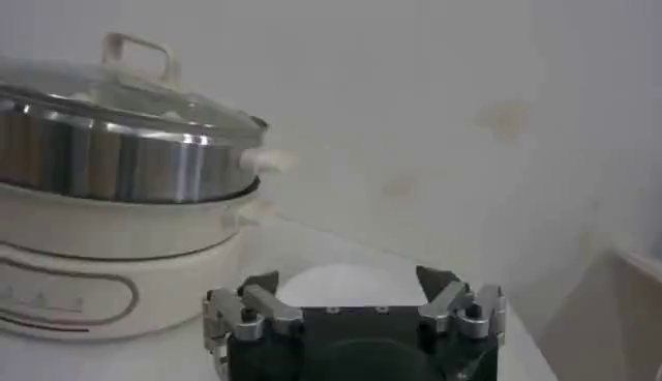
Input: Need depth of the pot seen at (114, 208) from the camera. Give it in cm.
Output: Roughly 27.3 cm.
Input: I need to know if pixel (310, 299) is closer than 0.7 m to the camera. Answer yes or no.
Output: yes
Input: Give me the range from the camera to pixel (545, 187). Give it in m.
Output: About 0.630 m from the camera.
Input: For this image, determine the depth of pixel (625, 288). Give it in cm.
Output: 64.4 cm or so.
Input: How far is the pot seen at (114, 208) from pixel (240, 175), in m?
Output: 0.116 m or so.
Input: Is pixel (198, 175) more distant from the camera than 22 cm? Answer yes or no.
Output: yes
